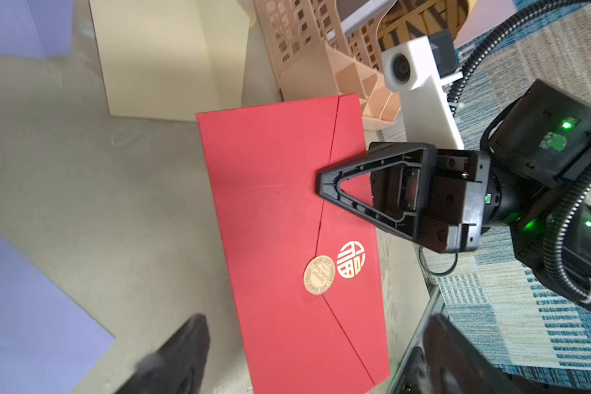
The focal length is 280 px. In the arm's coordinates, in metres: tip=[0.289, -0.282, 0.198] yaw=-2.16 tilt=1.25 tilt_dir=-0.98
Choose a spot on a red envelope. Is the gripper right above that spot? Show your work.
Red envelope: pixel (313, 339)
Spot straight below the gripper: (128, 350)
Gap right in the picture ≈ 0.095 m
Gap up in the picture ≈ 0.008 m
Picture right, in the arm's axes = (cos(yaw), sin(yaw)) = (cos(-2.16), sin(-2.16)) = (-0.556, -0.831)
Picture up, in the arm's axes = (-sin(yaw), cos(yaw)) = (0.831, -0.556)
Move = gap right · picture right + gap up · picture up = 0.095 · (-0.556, -0.831) + 0.008 · (0.831, -0.556) = (-0.046, -0.083) m
Goal = tip + move = (0.289, -0.282) + (-0.046, -0.083) = (0.243, -0.365) m
Length of the move = √((-0.046)² + (-0.083)²) = 0.095 m
Lined up (within 0.02 m)? 0.095 ≥ 0.02, so no
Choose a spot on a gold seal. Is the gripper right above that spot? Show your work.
Gold seal: pixel (321, 269)
Spot straight below the gripper: (128, 350)
Gap right in the picture ≈ 0.077 m
Gap up in the picture ≈ 0.048 m
Picture right, in the arm's axes = (cos(yaw), sin(yaw)) = (cos(-2.16), sin(-2.16)) = (-0.556, -0.831)
Picture up, in the arm's axes = (-sin(yaw), cos(yaw)) = (0.831, -0.556)
Move = gap right · picture right + gap up · picture up = 0.077 · (-0.556, -0.831) + 0.048 · (0.831, -0.556) = (-0.003, -0.091) m
Goal = tip + move = (0.289, -0.282) + (-0.003, -0.091) = (0.286, -0.373) m
Length of the move = √((-0.003)² + (-0.091)²) = 0.091 m
Lined up (within 0.02 m)? 0.091 ≥ 0.02, so no
